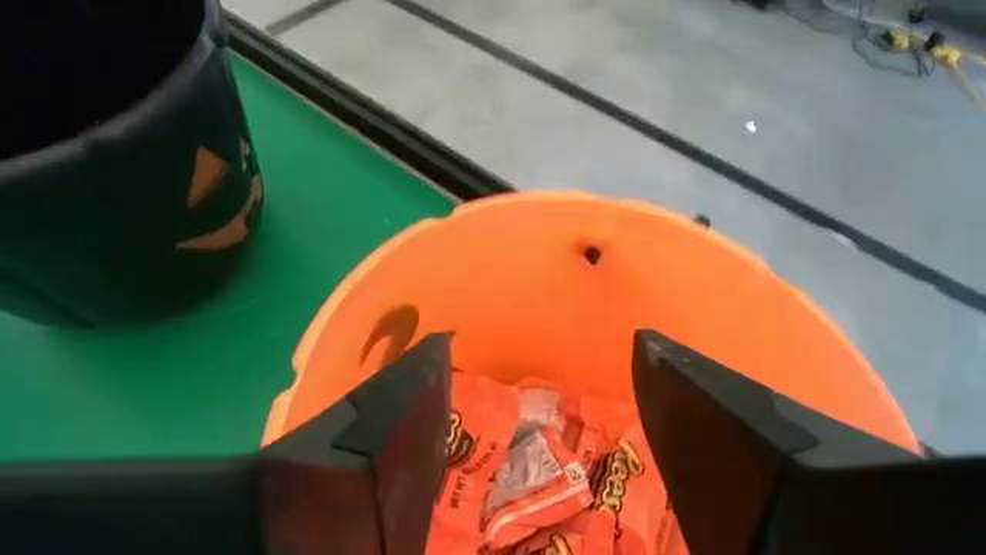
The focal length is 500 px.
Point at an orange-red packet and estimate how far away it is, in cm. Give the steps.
Pixel: (539, 494)
Edges: (484, 504), (577, 461)
Size in pixels = √((577 − 484)² + (504 − 461)²) = 102 px
Real size ≈ 4.6 cm
Distance = focal length × real size ÷ size in pixels = 500 × 4.6 ÷ 102 = 22.5 cm
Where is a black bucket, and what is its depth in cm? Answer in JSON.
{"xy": [131, 190], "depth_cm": 19.4}
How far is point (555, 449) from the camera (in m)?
0.23
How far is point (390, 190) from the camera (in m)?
0.34
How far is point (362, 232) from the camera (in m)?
0.32
